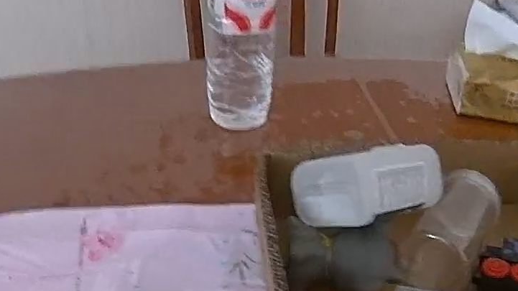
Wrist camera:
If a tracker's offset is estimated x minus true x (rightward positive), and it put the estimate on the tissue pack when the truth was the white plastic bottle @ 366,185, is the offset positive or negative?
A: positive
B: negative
A
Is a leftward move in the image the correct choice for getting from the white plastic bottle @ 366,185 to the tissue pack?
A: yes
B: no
B
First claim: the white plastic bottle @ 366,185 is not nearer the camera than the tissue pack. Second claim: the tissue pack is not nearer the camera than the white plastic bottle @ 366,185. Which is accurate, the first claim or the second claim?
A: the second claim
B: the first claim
A
